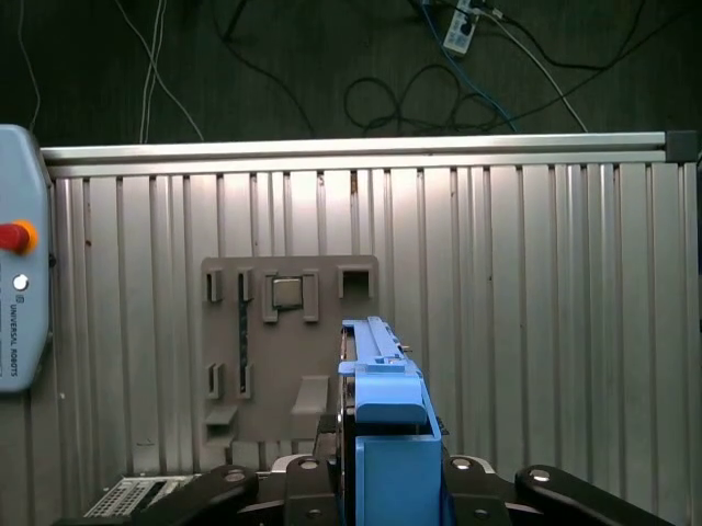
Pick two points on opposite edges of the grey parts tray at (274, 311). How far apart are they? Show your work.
Real size ≈ 21.5 cm
Edge pixels: (290, 258), (291, 438)
Size in pixels = √((291 - 290)² + (438 - 258)²) = 180 px
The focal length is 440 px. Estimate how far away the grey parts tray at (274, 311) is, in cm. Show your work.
Depth = focal length × real size / size in pixels = 440 × 21.5 / 180 = 52.6 cm
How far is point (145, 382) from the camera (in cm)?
51.8
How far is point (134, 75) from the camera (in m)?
1.358
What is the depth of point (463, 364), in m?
0.524
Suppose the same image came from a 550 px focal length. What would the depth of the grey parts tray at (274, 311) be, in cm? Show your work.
Depth = focal length × real size / size in pixels = 550 × 21.5 / 180 = 65.7 cm
